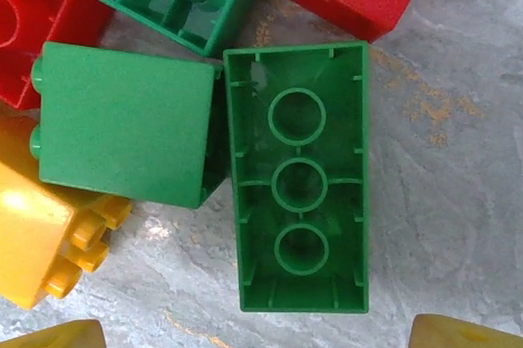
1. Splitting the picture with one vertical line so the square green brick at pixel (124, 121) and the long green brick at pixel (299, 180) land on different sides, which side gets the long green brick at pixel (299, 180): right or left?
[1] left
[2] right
2
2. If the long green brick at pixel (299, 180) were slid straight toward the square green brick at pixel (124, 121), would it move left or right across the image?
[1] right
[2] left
2
